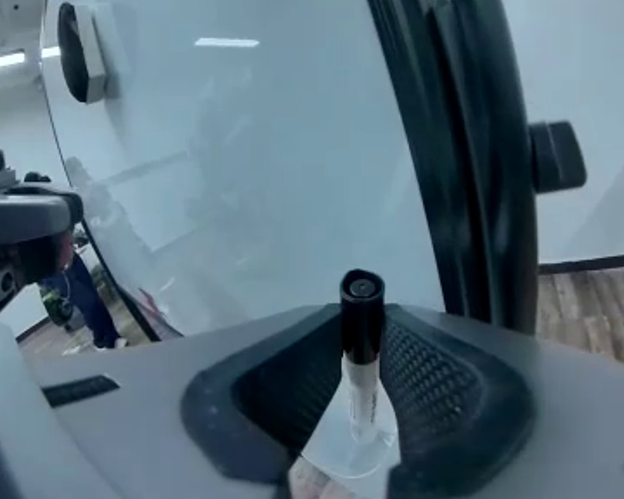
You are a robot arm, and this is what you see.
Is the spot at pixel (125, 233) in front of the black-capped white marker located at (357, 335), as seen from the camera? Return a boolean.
False
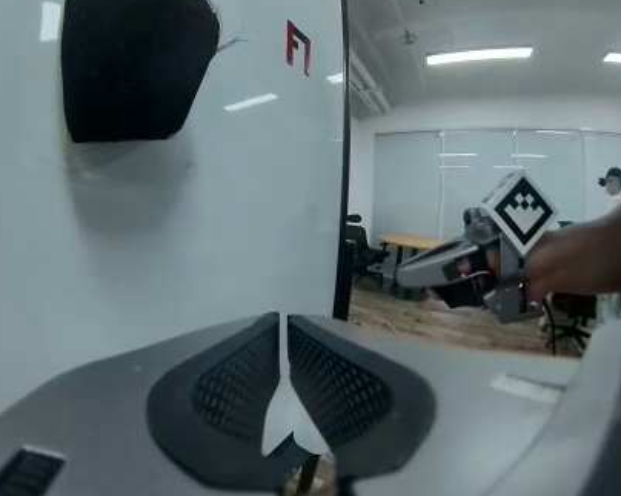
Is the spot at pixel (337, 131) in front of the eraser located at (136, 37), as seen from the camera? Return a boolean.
False
